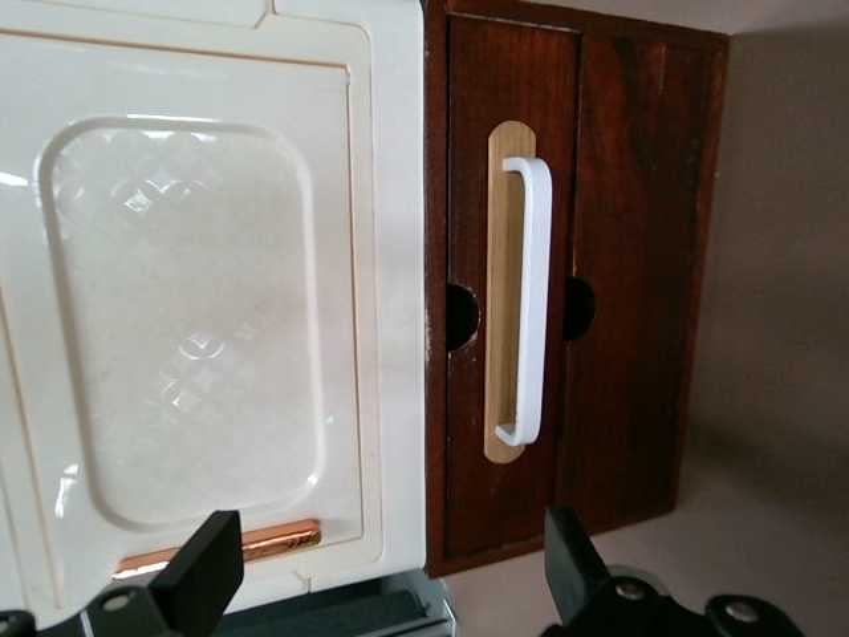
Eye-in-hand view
Query: Quick question: if the gripper goes left, does it move toward the small copper-brown bar @ x=281, y=539?
Result: Yes.
Query: Keeping the small copper-brown bar @ x=281, y=539 where it is, which way must the white loop handle @ x=531, y=299 be moved to reach it, right or left?
Result: Left.
Query: Compared to the small copper-brown bar @ x=281, y=539, which way vertically is the white loop handle @ x=531, y=299 in the image, down or up?
Result: Up.
